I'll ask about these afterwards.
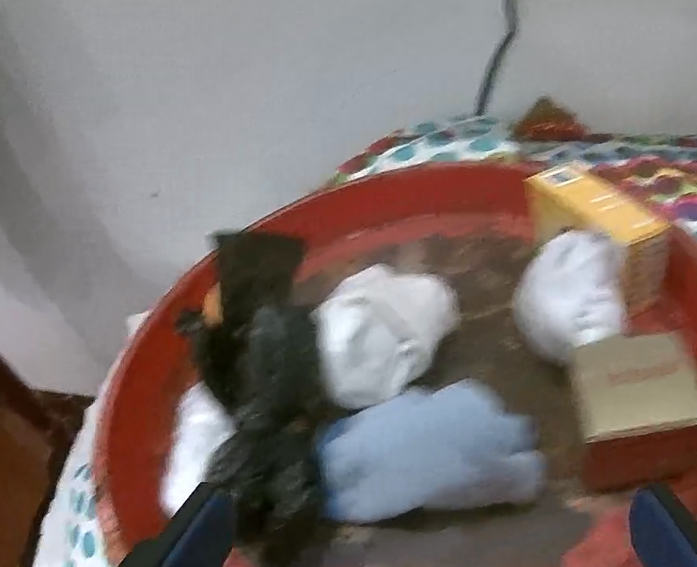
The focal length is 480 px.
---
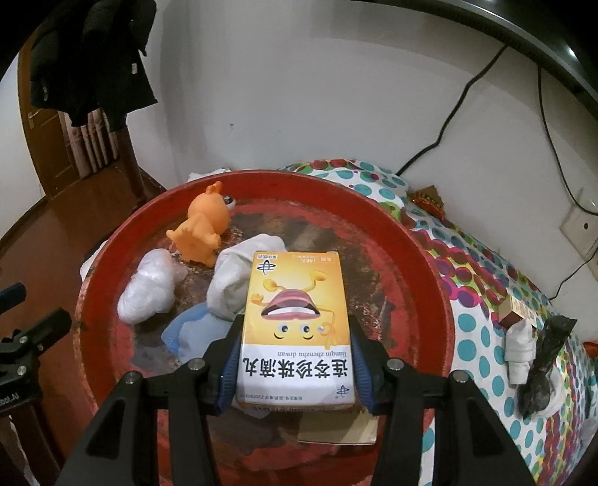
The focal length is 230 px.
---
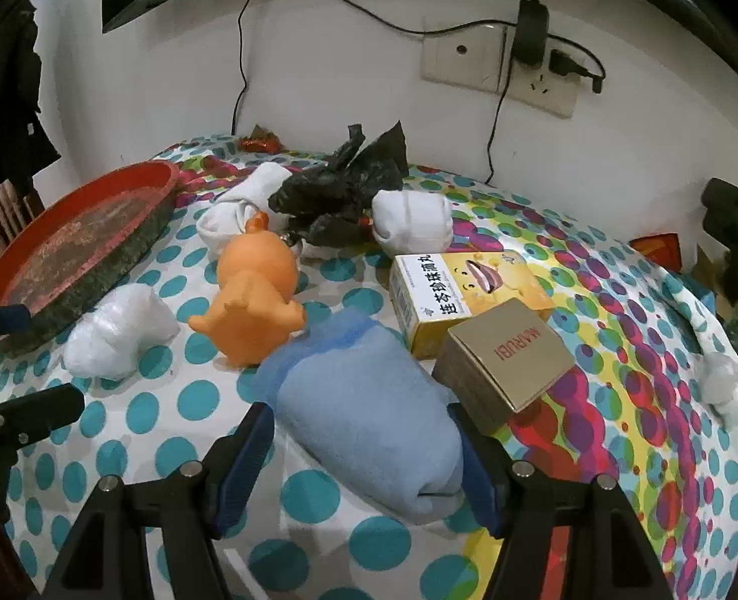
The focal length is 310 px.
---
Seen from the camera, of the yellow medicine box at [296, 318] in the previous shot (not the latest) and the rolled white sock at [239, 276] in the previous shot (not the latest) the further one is the rolled white sock.
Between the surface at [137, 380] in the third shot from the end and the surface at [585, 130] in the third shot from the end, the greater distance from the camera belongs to the surface at [585, 130] in the third shot from the end.
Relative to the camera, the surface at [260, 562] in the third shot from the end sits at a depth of 169 millimetres.
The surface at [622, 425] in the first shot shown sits 133 millimetres from the camera.
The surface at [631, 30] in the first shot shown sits 337 millimetres from the camera.
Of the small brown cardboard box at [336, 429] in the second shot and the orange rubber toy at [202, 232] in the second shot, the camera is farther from the orange rubber toy.
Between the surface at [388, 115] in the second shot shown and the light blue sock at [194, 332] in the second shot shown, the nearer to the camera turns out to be the light blue sock at [194, 332] in the second shot shown.
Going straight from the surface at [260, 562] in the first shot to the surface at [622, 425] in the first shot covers 147 millimetres.
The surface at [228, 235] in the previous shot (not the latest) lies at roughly 244 millimetres from the camera.
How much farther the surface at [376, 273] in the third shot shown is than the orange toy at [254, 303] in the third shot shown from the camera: 84 millimetres.
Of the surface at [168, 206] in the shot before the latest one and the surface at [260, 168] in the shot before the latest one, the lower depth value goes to the surface at [168, 206] in the shot before the latest one.
